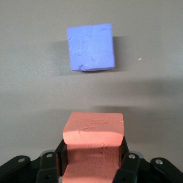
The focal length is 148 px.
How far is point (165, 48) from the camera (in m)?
0.26
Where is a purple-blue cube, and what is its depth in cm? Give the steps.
Location: (91, 47)
Endpoints: (69, 50), (112, 46)
Apparent span = √((112 − 69)² + (50 − 46)²) = 43 px
Actual span ≈ 6.1 cm
Distance = focal length × actual span / apparent span = 148 × 6.1 / 43 = 21.0 cm
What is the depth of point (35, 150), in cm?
28.4
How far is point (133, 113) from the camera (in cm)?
27.1
